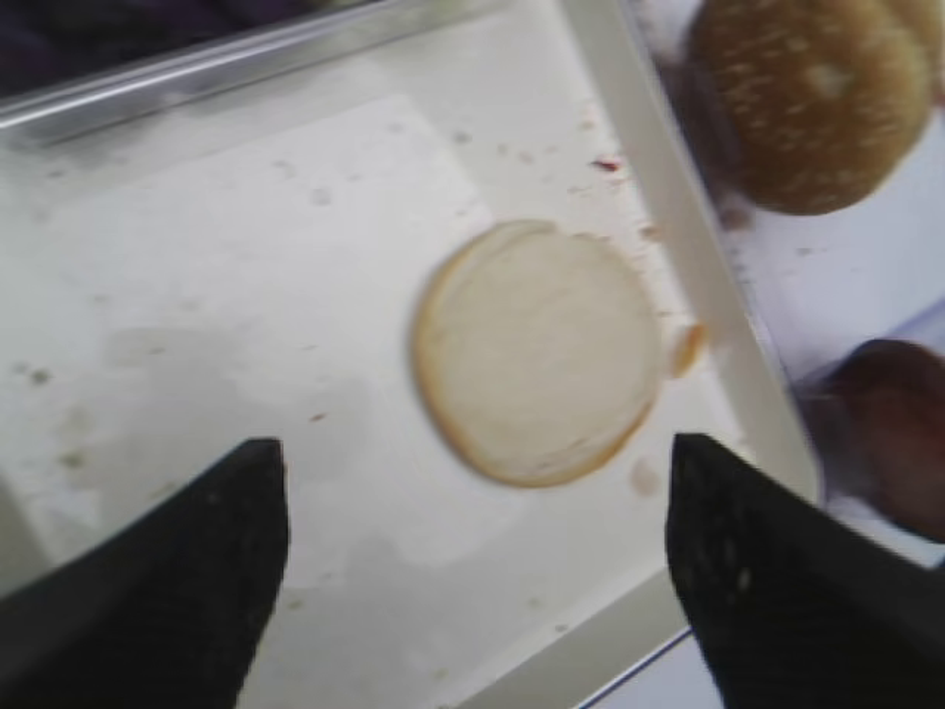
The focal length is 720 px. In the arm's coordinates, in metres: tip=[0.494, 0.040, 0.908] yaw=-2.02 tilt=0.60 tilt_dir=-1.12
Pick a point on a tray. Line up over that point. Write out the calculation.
Tray: pixel (217, 259)
Spot straight below the gripper: (327, 436)
Offset right in the picture ≈ -0.035 m
Offset up in the picture ≈ 0.056 m
Picture right, in the arm's axes = (cos(yaw), sin(yaw)) = (cos(-2.02), sin(-2.02)) = (-0.434, -0.901)
Picture up, in the arm's axes = (-sin(yaw), cos(yaw)) = (0.901, -0.434)
Move = offset right × picture right + offset up × picture up = -0.035 × (-0.434, -0.901) + 0.056 × (0.901, -0.434) = (0.066, 0.007) m
Goal = tip + move = (0.494, 0.040) + (0.066, 0.007) = (0.560, 0.047) m
Length of the move = √(0.066² + 0.007²) = 0.066 m
Lined up before moving (within 0.02 m)? 0.066 ≥ 0.02, so no
